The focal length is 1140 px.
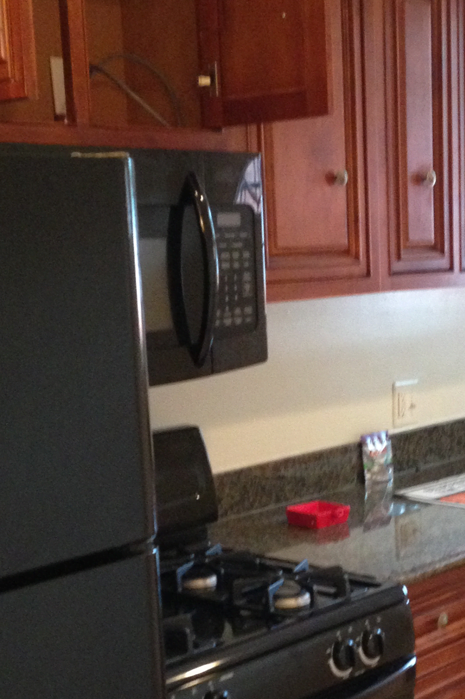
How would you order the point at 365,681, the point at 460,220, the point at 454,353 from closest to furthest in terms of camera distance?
the point at 365,681, the point at 460,220, the point at 454,353

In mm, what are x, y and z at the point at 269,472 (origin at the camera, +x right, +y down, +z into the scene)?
(92, 304, 2788)

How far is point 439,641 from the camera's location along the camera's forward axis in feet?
7.55

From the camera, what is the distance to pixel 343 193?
255 cm

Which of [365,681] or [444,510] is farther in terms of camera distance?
[444,510]

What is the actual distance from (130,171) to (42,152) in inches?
3.7

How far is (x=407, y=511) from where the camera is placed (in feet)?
8.89

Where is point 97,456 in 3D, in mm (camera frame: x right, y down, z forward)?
(-140, 111, 1176)

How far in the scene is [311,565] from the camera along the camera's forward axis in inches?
88.9

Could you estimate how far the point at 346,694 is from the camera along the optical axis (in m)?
1.92

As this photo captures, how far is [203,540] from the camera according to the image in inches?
97.4

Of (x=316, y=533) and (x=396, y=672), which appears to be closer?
(x=396, y=672)

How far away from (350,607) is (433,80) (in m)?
1.38

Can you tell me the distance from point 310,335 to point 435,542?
0.72 m

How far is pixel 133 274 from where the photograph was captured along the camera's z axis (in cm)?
122

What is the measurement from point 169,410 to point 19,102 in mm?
796

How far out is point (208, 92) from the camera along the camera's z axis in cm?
224

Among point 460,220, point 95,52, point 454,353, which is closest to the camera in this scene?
point 95,52

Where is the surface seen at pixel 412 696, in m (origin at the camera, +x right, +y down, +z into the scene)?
(0.34, 0.65, 2.08)

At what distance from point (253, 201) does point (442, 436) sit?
1.32 meters

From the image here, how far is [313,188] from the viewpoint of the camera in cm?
247

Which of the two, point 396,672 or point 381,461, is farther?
point 381,461

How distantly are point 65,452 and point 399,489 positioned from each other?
1931 millimetres
